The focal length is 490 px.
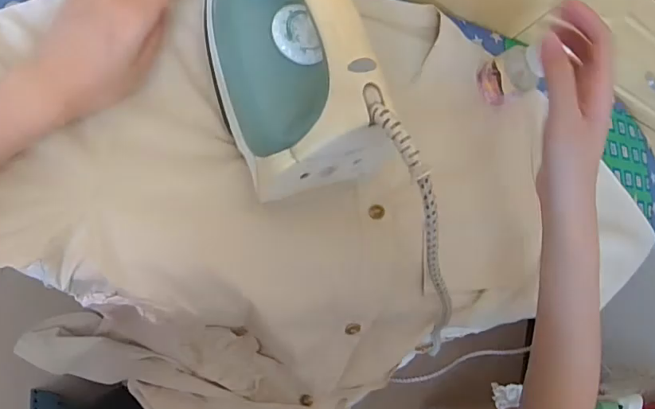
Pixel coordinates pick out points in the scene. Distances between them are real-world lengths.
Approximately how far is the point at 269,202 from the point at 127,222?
0.105 m

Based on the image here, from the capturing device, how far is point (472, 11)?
0.506 meters

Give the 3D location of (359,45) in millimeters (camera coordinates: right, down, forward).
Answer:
(23, -97, 295)

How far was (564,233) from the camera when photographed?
0.304 metres

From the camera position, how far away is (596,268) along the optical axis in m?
0.308

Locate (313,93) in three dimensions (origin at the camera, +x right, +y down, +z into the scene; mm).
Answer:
(-8, -75, 328)

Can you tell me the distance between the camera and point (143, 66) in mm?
308

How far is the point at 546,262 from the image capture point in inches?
12.88

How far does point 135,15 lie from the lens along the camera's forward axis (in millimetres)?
278

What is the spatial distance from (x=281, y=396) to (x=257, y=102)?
273mm

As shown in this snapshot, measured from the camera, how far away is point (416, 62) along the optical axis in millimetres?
465

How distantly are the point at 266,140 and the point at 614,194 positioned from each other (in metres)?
0.513

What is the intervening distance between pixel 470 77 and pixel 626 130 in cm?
32.8

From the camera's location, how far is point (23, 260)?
10.49 inches

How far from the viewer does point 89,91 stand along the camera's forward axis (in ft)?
0.908

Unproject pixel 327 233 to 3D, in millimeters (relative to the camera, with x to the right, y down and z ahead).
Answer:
(1, 22, 375)
